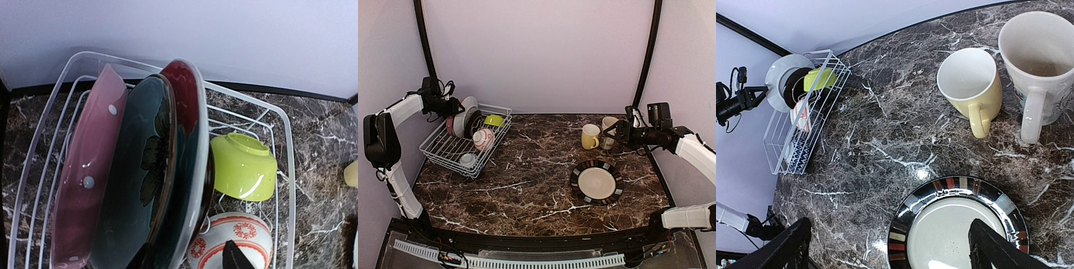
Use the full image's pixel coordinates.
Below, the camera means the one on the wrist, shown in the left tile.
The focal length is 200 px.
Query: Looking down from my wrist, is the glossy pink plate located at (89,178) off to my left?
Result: Yes
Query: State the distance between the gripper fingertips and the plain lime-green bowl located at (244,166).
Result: roughly 14.3 cm
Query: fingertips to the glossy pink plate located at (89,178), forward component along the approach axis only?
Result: Around 1.7 cm to go.
